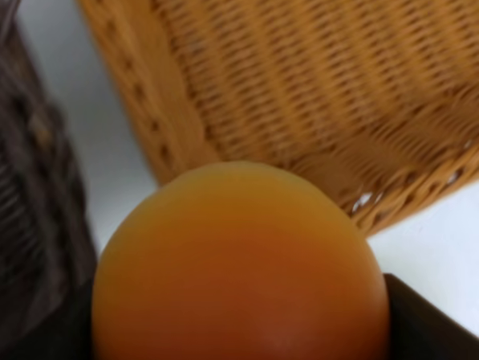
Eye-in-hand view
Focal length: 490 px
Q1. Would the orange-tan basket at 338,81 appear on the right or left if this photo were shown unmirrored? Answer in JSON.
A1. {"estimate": "right"}

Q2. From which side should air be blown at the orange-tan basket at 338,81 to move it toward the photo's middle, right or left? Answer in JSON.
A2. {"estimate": "right"}

